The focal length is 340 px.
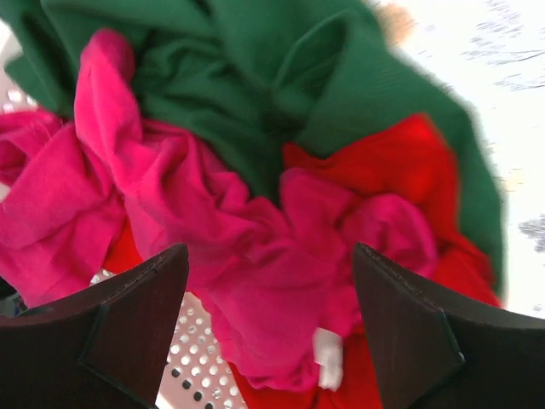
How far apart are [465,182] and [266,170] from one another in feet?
0.343

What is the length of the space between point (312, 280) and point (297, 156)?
0.071 meters

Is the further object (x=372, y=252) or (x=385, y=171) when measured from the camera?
(x=385, y=171)

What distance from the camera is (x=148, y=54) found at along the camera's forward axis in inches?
7.42

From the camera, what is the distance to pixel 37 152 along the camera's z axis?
204mm

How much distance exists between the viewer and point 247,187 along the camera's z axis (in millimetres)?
188

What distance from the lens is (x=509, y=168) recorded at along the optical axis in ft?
0.770

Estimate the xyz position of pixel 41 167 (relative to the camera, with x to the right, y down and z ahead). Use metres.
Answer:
(-0.142, -0.025, 0.203)

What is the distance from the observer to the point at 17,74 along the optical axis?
221mm

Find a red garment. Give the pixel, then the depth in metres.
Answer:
(409, 162), 0.156 metres

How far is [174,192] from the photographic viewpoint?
159mm

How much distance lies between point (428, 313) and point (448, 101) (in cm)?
9.7

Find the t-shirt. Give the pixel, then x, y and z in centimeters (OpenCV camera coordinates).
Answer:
(213, 221), at (-2.8, 0.7, 16.0)

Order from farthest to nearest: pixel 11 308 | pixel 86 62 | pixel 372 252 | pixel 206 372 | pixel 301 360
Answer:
1. pixel 11 308
2. pixel 206 372
3. pixel 301 360
4. pixel 86 62
5. pixel 372 252

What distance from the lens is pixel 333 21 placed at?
13.4 centimetres

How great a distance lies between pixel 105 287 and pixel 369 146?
0.396 ft

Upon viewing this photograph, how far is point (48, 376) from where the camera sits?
0.060 meters

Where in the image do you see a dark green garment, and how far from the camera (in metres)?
(255, 68), 0.159 metres

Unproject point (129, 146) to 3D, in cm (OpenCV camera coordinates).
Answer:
(-6.9, -3.0, 16.0)

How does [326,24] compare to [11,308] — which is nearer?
[326,24]
